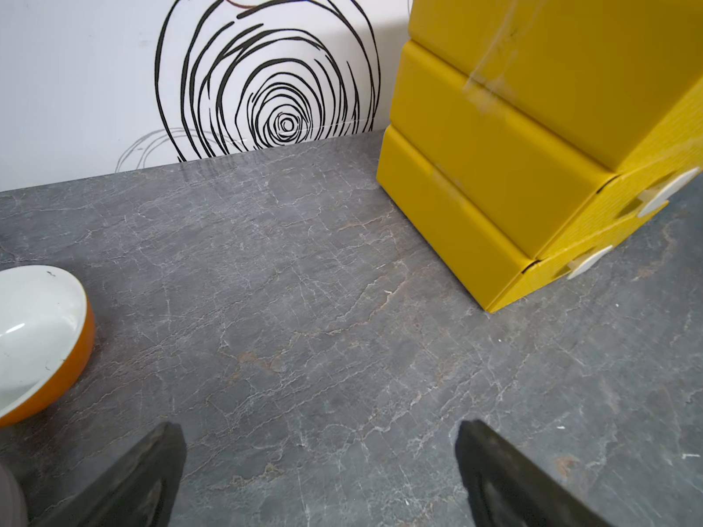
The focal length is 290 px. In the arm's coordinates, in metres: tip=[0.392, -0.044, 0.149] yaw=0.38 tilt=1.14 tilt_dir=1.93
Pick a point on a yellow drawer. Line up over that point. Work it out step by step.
Yellow drawer: at (625, 73)
Going straight down, the gripper lands at: (311, 476)
Error right in the picture ≈ 0.144 m
Error up in the picture ≈ 0.133 m
Picture right, in the arm's axes = (cos(yaw), sin(yaw)) = (cos(0.38), sin(0.38)) = (0.929, 0.371)
Picture up, in the arm's axes = (-sin(yaw), cos(yaw)) = (-0.371, 0.929)
Move = error right × picture right + error up × picture up = 0.144 × (0.929, 0.371) + 0.133 × (-0.371, 0.929) = (0.084, 0.177) m
Target = tip + move = (0.392, -0.044) + (0.084, 0.177) = (0.476, 0.133) m
Length of the move = √(0.084² + 0.177²) = 0.196 m
Lined up to begin with (within 0.02 m)? 0.196 ≥ 0.02, so no
